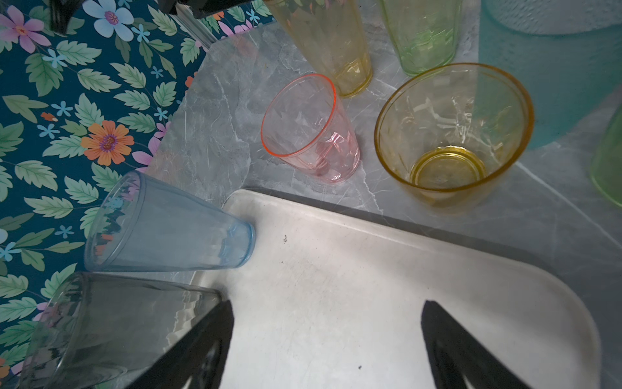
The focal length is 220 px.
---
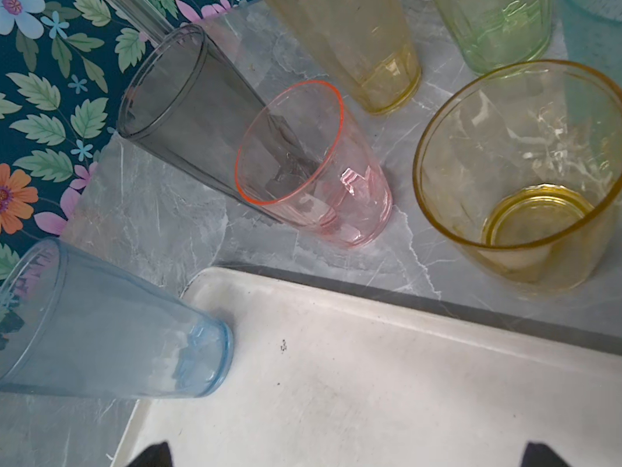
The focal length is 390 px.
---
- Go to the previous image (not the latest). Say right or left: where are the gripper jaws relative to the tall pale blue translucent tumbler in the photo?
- right
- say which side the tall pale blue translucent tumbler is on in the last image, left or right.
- left
